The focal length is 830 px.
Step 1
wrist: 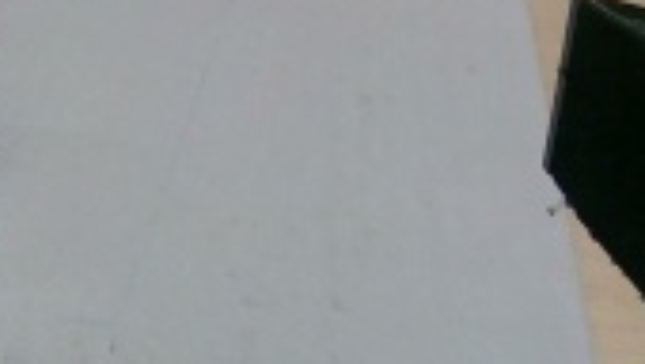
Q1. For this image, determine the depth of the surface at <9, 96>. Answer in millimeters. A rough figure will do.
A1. 300 mm

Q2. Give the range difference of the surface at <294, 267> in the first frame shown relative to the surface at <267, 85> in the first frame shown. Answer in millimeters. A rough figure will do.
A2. -68 mm

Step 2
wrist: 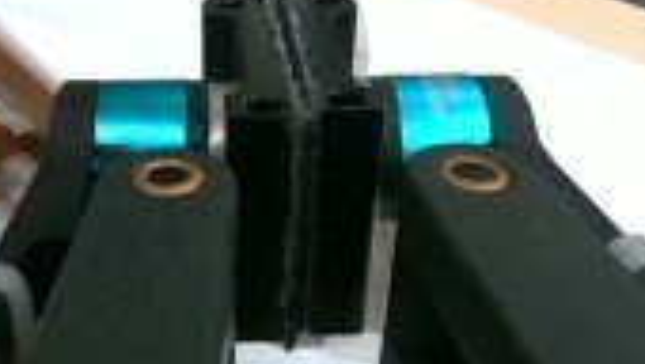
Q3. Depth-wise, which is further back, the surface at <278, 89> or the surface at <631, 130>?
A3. the surface at <631, 130>

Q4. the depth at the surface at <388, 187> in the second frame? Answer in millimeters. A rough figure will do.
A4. 94 mm

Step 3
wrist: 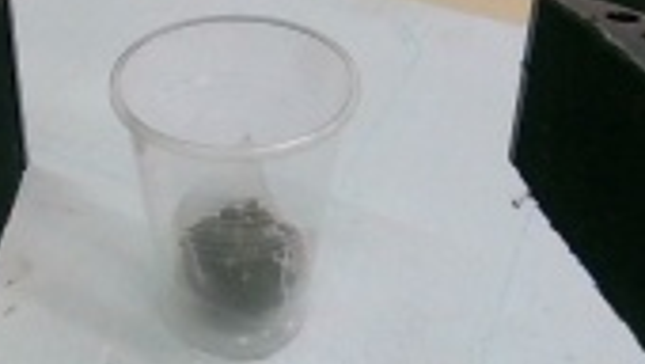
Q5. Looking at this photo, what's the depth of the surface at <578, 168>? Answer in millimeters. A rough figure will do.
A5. 101 mm

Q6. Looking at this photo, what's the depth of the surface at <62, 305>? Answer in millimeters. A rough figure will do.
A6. 283 mm

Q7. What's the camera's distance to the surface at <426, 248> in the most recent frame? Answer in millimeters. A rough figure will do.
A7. 320 mm

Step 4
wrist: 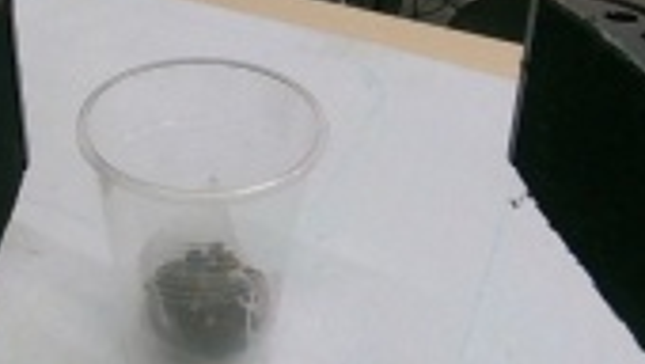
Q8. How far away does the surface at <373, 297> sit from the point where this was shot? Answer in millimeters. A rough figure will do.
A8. 317 mm

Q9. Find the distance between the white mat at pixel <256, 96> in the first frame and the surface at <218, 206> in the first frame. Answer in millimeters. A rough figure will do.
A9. 60 mm

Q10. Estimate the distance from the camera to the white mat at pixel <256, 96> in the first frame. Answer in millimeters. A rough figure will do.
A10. 304 mm

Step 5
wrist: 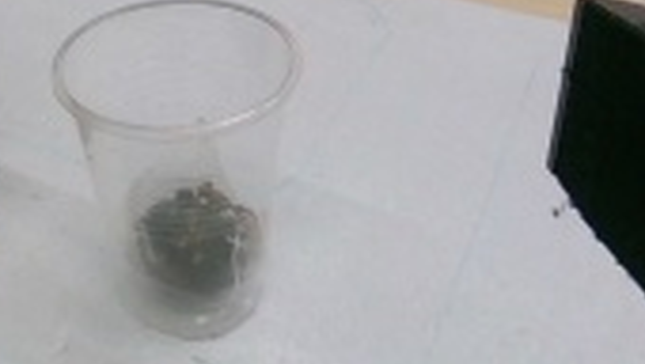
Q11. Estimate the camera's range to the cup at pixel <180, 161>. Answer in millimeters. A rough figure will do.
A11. 210 mm

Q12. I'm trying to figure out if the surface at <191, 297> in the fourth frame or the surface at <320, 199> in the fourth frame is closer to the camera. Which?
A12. the surface at <191, 297> in the fourth frame

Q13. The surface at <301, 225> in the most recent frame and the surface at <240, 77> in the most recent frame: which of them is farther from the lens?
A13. the surface at <301, 225> in the most recent frame

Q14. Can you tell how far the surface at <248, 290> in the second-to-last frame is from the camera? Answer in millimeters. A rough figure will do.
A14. 236 mm

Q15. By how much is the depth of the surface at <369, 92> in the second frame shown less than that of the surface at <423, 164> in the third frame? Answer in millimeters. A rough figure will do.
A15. 265 mm

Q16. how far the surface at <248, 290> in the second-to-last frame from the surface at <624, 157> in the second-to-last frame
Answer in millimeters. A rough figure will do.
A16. 157 mm

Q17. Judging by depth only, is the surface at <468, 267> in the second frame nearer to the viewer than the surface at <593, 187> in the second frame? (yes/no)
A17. yes

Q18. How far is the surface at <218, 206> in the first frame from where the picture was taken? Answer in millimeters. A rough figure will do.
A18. 259 mm

